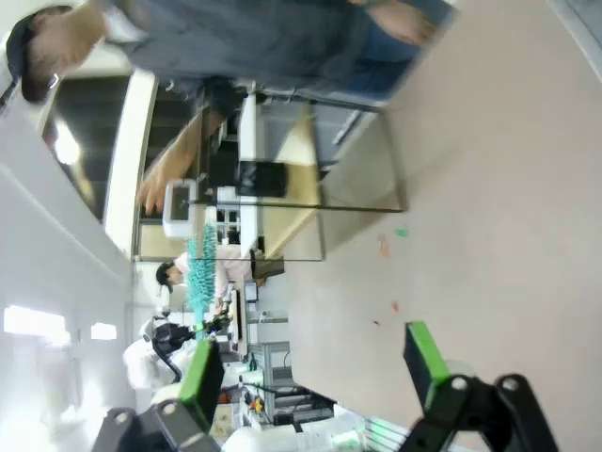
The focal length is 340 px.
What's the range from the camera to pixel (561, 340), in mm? 271 mm
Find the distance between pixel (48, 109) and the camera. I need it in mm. 4562 mm
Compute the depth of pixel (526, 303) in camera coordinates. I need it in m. 0.324 m
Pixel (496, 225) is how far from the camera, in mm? 374 mm
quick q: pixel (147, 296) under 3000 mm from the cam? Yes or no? No
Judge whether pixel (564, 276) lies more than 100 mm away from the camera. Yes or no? Yes
